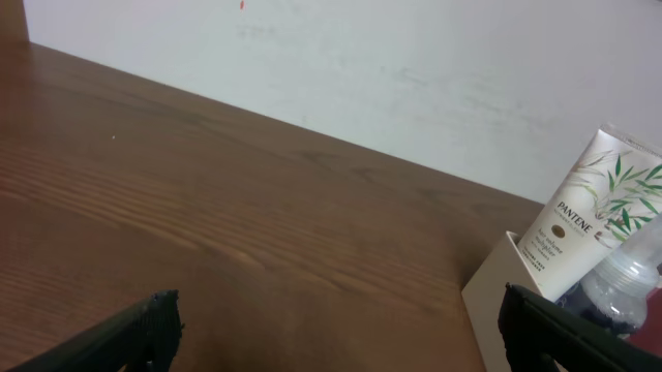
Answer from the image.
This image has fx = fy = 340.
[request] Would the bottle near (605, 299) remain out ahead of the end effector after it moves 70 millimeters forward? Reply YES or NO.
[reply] YES.
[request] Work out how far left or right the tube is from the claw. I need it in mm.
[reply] Right 201 millimeters.
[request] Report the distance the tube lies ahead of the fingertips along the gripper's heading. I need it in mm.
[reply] ~145 millimeters.
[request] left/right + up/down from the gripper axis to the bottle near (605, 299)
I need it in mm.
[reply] Right 214 millimeters, down 122 millimeters.
